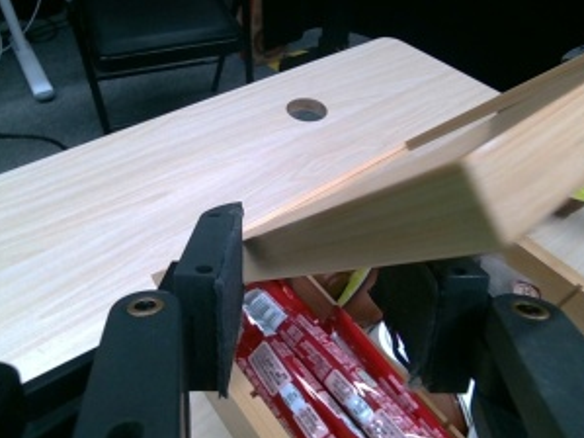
Please tell me whether the surface at [333, 61] or the surface at [241, 352] is farther from the camera.
The surface at [333, 61]
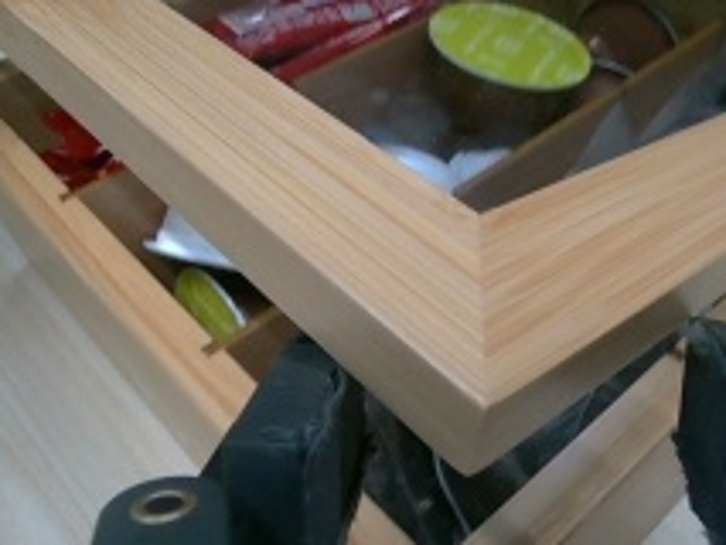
Please tell me whether the surface at [693, 318] or the surface at [80, 35] is farther from the camera.
The surface at [80, 35]
